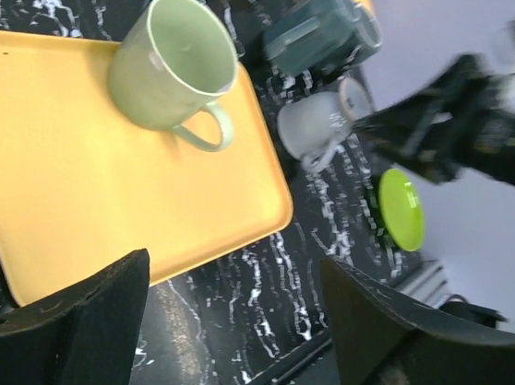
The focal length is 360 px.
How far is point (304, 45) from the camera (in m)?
0.474
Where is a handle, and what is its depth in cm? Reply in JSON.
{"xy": [315, 162], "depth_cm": 48.0}
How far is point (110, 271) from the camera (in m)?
0.115
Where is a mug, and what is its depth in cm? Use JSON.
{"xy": [159, 69], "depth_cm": 26.7}
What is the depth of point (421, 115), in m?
0.333
